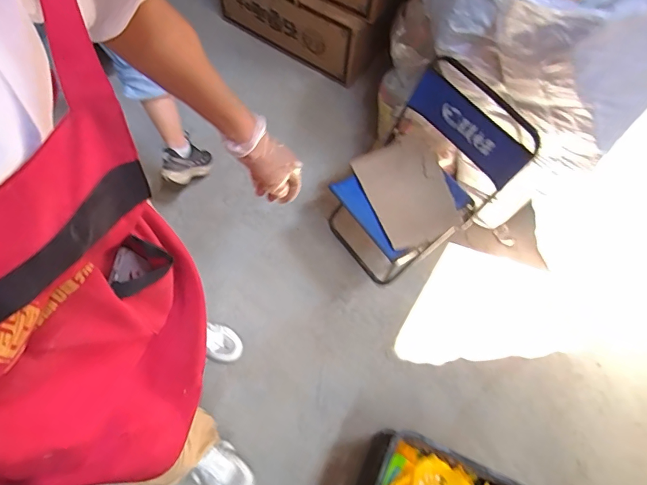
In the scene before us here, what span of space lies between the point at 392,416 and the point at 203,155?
3.424 ft

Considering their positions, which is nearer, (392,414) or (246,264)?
(392,414)

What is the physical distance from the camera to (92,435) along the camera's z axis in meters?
0.504

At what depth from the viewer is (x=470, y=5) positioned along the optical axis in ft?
3.296

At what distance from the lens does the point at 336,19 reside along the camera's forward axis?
147.7cm

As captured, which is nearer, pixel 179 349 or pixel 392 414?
pixel 179 349

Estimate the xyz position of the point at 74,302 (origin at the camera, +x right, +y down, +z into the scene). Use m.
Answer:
(-0.244, 0.059, 0.405)

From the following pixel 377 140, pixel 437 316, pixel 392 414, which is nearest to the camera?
pixel 392 414

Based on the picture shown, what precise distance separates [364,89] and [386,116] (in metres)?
0.201

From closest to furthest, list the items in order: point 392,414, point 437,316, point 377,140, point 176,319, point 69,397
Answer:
point 69,397, point 176,319, point 392,414, point 437,316, point 377,140

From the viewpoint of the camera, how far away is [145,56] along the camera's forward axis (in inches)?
16.00

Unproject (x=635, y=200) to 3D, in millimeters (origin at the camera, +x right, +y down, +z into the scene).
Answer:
(909, -122, 1257)

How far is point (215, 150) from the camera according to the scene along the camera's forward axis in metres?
1.470

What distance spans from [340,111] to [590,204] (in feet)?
3.005

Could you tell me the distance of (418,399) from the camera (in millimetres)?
1236

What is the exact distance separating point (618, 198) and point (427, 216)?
594mm

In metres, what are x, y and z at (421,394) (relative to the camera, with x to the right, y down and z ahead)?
(0.286, 0.446, 1.245)

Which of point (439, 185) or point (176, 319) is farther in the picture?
point (439, 185)

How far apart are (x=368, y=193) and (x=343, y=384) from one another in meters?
0.560

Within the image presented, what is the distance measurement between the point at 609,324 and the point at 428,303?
1.889ft

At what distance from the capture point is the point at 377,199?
3.875 feet

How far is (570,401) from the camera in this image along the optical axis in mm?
1256

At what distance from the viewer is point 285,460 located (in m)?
1.153
